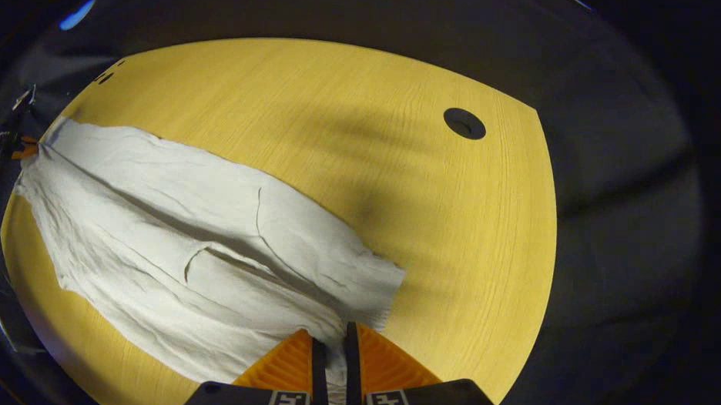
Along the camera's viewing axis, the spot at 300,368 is 8 centimetres out.
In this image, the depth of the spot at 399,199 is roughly 20 centimetres.
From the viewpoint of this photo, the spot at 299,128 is 22 centimetres away.
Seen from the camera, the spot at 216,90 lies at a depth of 24 centimetres.
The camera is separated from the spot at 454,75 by 32 centimetres.
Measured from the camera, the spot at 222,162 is 19 centimetres away.
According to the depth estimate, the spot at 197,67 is 27 centimetres from the camera.
